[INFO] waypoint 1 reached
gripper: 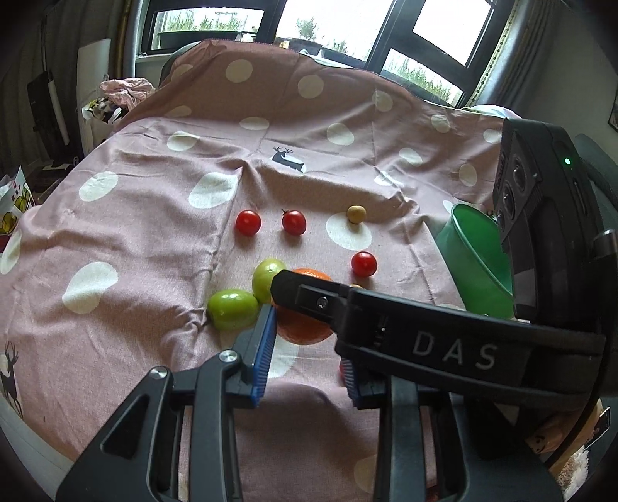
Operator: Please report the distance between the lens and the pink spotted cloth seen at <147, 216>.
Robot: Approx. 23 cm.
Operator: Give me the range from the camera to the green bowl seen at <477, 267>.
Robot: Approx. 22 cm.
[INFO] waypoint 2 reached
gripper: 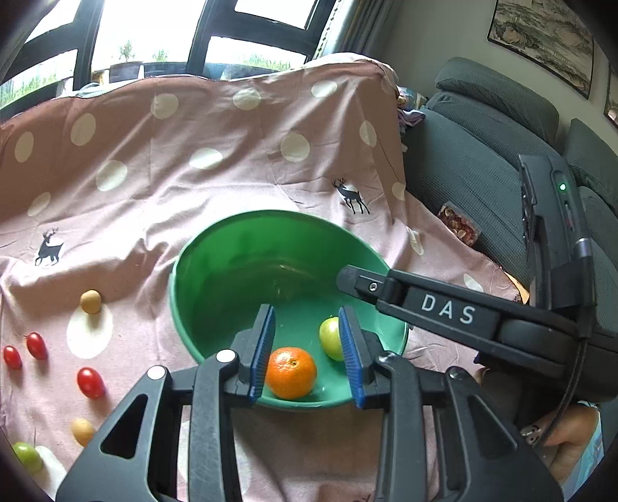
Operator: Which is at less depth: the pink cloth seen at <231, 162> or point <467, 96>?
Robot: The pink cloth seen at <231, 162>.
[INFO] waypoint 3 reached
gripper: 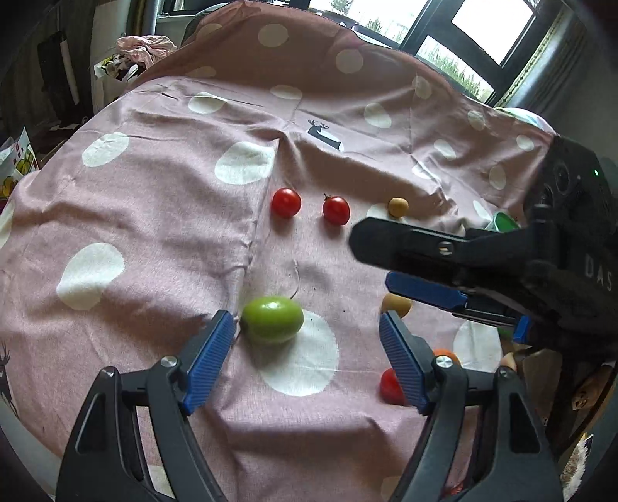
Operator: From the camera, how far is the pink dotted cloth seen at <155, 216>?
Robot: Approx. 18 cm.
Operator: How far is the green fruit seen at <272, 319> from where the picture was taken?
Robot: Approx. 14 cm.
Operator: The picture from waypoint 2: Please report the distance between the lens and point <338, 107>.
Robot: Approx. 49 cm.
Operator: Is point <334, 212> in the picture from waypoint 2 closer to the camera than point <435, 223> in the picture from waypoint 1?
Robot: No.
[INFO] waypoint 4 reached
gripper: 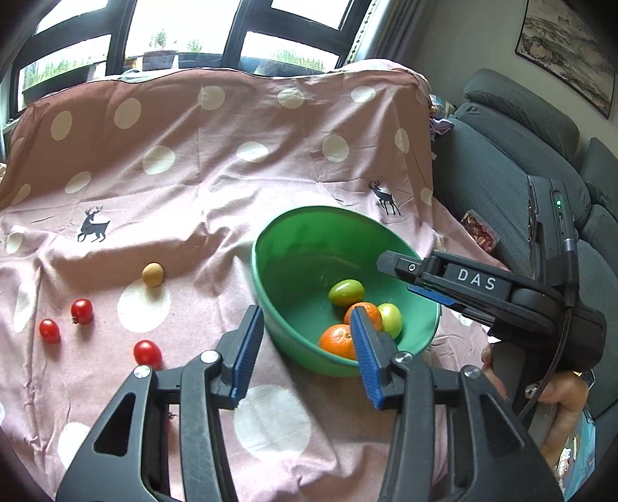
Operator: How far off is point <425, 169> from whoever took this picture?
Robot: Approx. 59 cm.
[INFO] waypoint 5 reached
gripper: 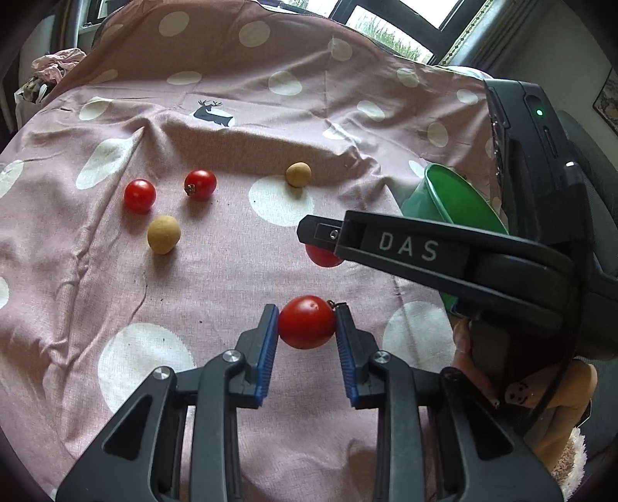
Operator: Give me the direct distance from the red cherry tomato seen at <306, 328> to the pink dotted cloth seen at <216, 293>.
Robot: Approx. 8 cm.
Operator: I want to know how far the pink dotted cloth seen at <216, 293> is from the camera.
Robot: Approx. 15 cm.
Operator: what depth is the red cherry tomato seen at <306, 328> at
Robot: Approx. 11 cm.
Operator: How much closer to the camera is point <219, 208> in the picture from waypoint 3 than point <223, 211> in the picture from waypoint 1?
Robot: 5 cm.
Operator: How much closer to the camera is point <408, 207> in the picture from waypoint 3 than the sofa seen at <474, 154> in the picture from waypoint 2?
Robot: 26 cm.
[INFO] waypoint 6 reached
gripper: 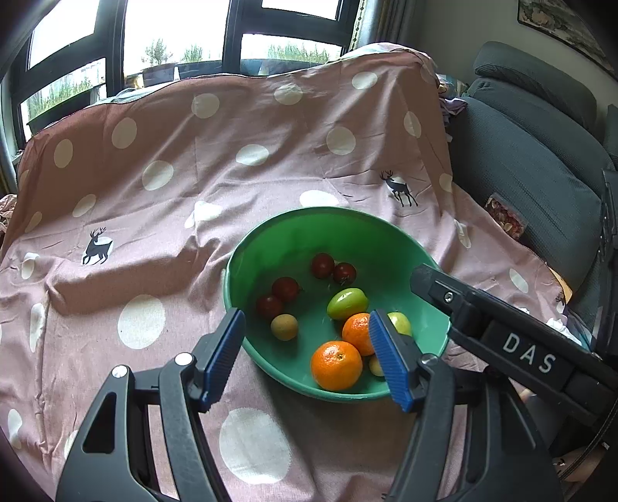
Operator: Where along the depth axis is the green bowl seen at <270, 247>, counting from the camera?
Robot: Approx. 25 cm.
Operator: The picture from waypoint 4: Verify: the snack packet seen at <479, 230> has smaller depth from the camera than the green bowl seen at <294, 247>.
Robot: No.
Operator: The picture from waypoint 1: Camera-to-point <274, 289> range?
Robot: Approx. 12 cm.
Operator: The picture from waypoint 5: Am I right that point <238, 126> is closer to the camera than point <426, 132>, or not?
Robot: Yes.
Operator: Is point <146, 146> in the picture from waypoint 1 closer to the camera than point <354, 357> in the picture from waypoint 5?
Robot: No.
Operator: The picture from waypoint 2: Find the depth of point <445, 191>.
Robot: Approx. 56 cm.
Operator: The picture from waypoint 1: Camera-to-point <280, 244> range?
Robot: Approx. 27 cm.
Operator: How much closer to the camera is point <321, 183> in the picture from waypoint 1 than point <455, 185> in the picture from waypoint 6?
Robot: 20 cm.
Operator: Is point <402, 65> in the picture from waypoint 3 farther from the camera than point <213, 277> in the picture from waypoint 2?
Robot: Yes.
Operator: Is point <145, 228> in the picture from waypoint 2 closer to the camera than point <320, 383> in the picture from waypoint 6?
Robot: No.
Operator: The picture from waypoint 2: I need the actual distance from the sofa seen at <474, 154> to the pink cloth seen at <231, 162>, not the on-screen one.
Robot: Approx. 69 cm.
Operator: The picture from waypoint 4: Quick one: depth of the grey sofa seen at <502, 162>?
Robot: Approx. 55 cm.
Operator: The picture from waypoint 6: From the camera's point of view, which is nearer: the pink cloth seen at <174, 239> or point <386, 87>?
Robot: The pink cloth seen at <174, 239>.
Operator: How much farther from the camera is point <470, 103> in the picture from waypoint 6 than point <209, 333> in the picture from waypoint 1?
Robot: 38 cm.
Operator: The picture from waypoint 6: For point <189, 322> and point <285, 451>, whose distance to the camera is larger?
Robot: Point <189, 322>.
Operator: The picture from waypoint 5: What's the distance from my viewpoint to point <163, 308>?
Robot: Approx. 13 cm.
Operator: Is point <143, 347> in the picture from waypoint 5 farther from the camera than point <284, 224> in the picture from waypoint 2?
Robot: No.
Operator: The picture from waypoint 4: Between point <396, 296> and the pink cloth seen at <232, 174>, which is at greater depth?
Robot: The pink cloth seen at <232, 174>.
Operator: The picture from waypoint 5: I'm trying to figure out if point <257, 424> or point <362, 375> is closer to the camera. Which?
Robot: Point <362, 375>.
